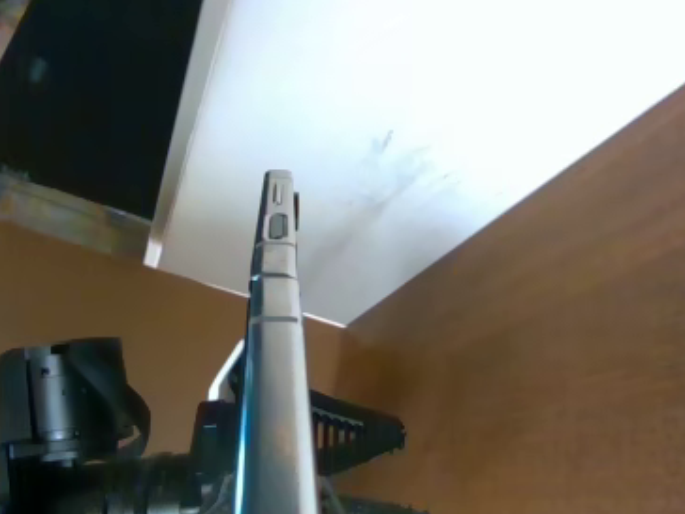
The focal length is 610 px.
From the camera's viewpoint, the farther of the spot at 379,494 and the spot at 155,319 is the spot at 155,319.
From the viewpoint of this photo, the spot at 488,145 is 62.9 centimetres away.
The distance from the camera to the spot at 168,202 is 84.8 centimetres.
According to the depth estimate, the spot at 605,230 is 54.8 centimetres from the camera.
